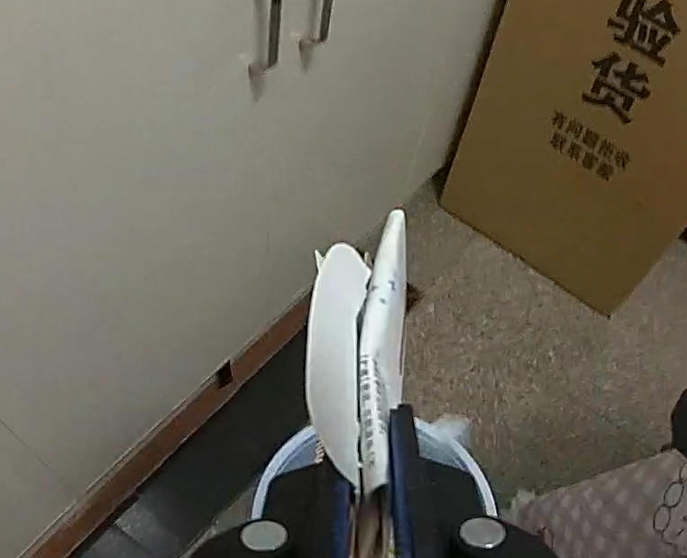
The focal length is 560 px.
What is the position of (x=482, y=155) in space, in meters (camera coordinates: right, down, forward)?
(0.259, -0.232, 0.999)

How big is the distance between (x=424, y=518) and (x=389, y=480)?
15 millimetres

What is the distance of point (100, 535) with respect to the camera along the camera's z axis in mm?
684

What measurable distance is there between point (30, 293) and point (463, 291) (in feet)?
2.587

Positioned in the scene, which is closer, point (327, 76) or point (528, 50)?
point (327, 76)

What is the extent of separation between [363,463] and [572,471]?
0.863 meters

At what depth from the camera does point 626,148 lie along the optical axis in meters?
0.805

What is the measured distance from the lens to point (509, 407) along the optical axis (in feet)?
2.907

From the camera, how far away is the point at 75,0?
27.8 centimetres

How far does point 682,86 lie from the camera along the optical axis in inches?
26.73

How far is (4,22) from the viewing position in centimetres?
24.6

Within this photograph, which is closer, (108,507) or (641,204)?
(108,507)

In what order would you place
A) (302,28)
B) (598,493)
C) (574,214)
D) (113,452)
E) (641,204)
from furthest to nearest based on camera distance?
(574,214) → (641,204) → (113,452) → (302,28) → (598,493)

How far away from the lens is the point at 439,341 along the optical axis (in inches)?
37.40

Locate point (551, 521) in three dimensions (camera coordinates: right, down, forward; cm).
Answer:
(20.3, 23.8, 48.1)

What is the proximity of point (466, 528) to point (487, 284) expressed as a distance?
3.269 ft

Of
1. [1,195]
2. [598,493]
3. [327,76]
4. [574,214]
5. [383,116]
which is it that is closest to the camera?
[1,195]

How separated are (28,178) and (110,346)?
0.240 metres

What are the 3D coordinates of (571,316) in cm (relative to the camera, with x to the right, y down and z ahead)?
(44.4, 7.3, 101.9)

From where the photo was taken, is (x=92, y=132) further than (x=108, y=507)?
No

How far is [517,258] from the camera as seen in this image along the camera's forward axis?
1.090 metres

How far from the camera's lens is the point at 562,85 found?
31.89 inches
